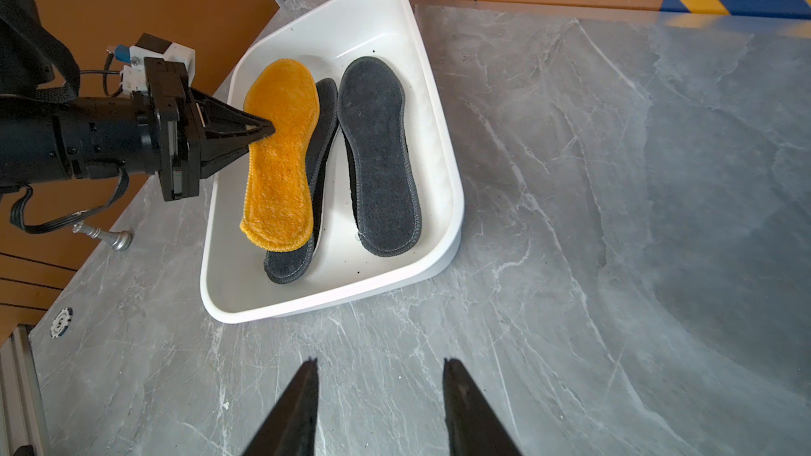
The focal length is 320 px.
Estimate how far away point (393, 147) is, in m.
0.33
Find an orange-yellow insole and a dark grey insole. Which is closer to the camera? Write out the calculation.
Orange-yellow insole: pixel (278, 219), depth ≈ 27.8 cm
Dark grey insole: pixel (372, 95), depth ≈ 37.7 cm
Comparison: 27.8 < 37.7
Closer: orange-yellow insole
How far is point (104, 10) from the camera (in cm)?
46.9
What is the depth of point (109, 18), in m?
0.47
